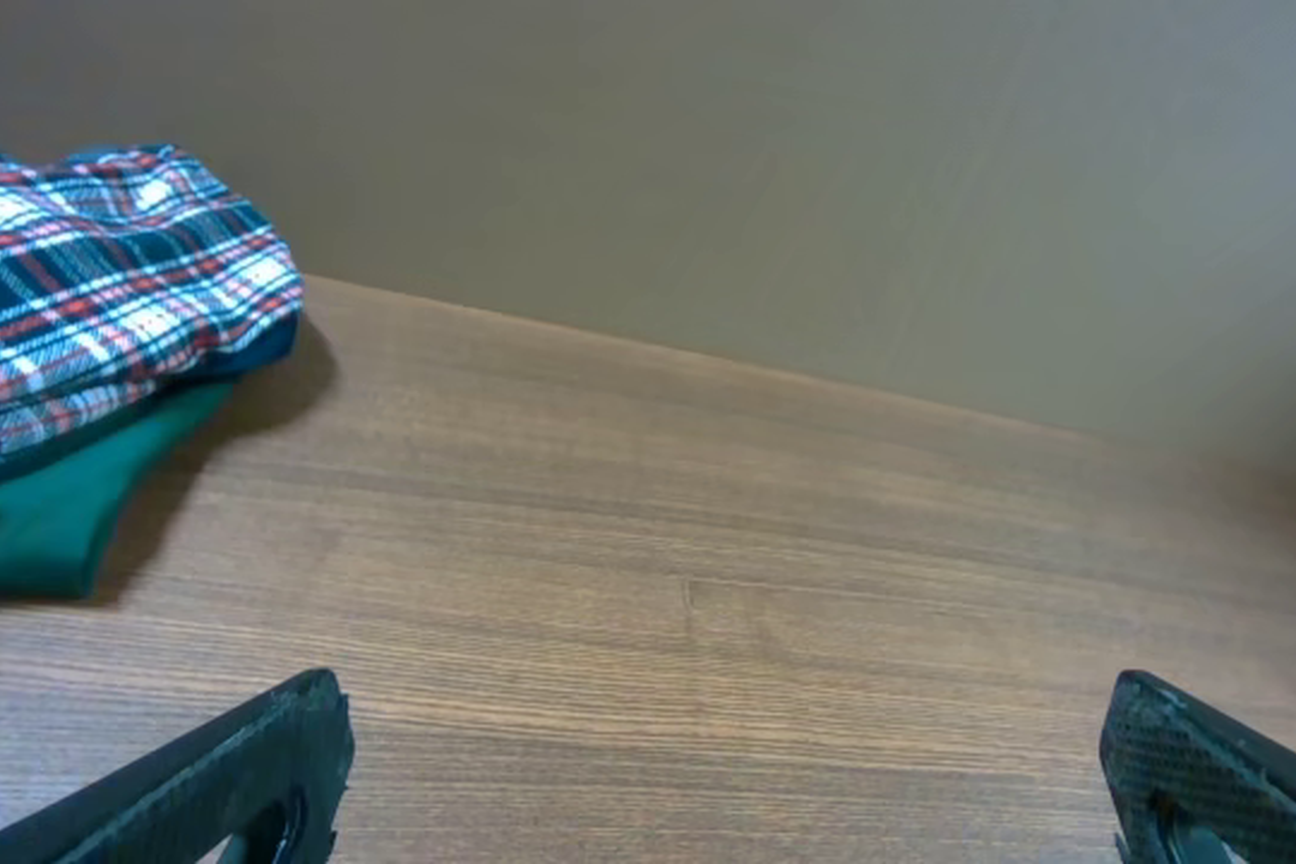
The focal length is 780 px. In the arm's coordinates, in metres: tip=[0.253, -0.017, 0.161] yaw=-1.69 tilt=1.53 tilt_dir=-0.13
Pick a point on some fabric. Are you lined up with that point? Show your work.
Fabric: at (133, 277)
Going straight down, the gripper lands: below the picture
Gap right in the picture ≈ -0.257 m
Gap up in the picture ≈ 0.278 m
Picture right, in the arm's axes = (cos(yaw), sin(yaw)) = (cos(-1.69), sin(-1.69)) = (-0.119, -0.993)
Picture up, in the arm's axes = (-sin(yaw), cos(yaw)) = (0.993, -0.119)
Move = gap right × picture right + gap up × picture up = -0.257 × (-0.119, -0.993) + 0.278 × (0.993, -0.119) = (0.307, 0.222) m
New position = tip + move = (0.253, -0.017) + (0.307, 0.222) = (0.560, 0.205) m
Distance to move = √(0.307² + 0.222²) = 0.379 m
Lined up (within 0.02 m)? 0.379 ≥ 0.02, so no
